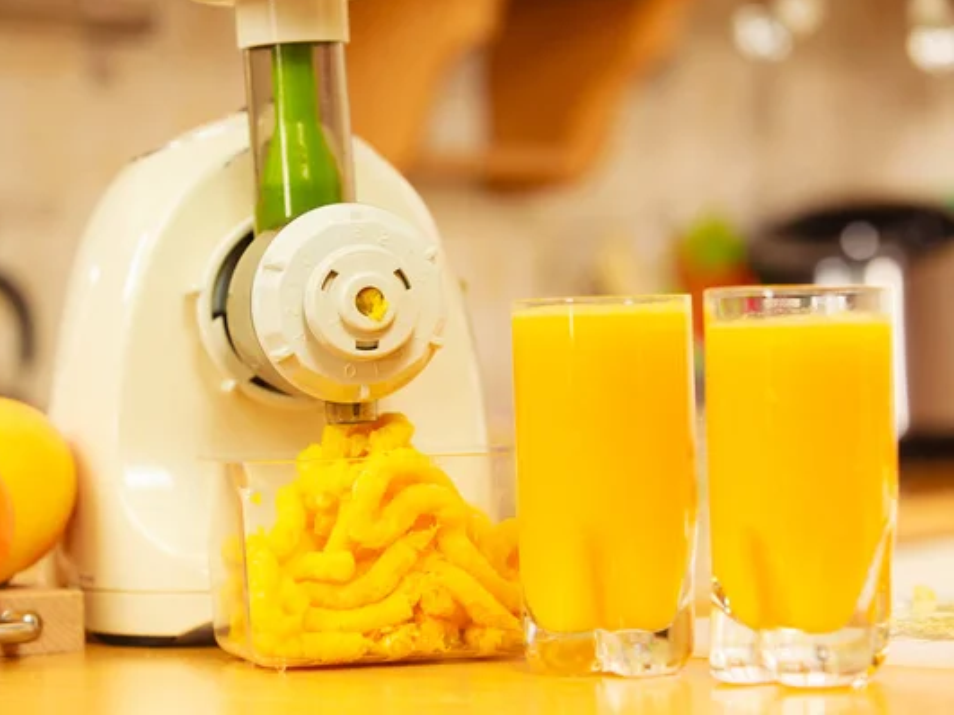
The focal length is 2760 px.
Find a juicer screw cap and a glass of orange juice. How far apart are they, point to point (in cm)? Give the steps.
Juicer screw cap: at (349, 302), depth: about 108.1 cm
Glass of orange juice: at (798, 484), depth: about 99.2 cm
Gap in the image plane: about 17.7 cm
Depth gap = 108.1 - 99.2 = 8.9 cm
Total distance = sqrt(gap in the image plane^2 + depth gap^2) = sqrt(17.7^2 + 8.9^2) = 19.8 cm
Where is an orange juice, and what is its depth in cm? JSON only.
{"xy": [606, 464], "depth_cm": 102.2}
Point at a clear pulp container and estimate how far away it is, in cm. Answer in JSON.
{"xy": [365, 559], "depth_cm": 106.4}
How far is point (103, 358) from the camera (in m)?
1.21
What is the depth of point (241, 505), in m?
1.06
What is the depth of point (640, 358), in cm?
102.2
